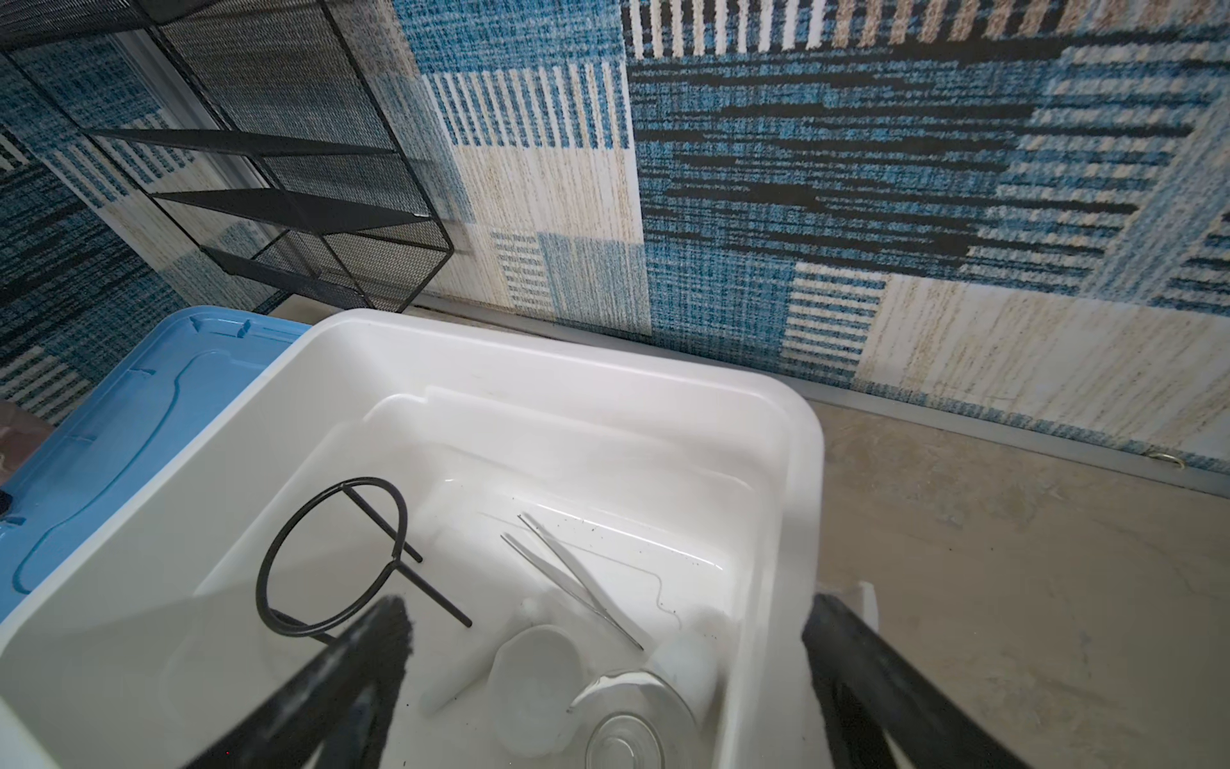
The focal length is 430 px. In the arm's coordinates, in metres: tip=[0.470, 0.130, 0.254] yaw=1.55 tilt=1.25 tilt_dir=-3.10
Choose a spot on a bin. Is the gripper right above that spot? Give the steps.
Bin: pixel (803, 427)
Going straight down, the gripper lands at: (661, 744)
Offset right in the picture ≈ 0.076 m
Offset up in the picture ≈ 0.087 m
Picture right, in the arm's axes = (cos(yaw), sin(yaw)) = (cos(1.55), sin(1.55)) = (0.021, 1.000)
Picture up, in the arm's axes = (-sin(yaw), cos(yaw)) = (-1.000, 0.021)
Move = offset right * picture right + offset up * picture up = 0.076 * (0.021, 1.000) + 0.087 * (-1.000, 0.021) = (-0.085, 0.078) m
Target = tip + move = (0.470, 0.130) + (-0.085, 0.078) = (0.385, 0.208) m
Length of the move = sqrt((-0.085)^2 + 0.078^2) = 0.115 m
Lined up (within 0.02 m)? 0.115 >= 0.02, so no
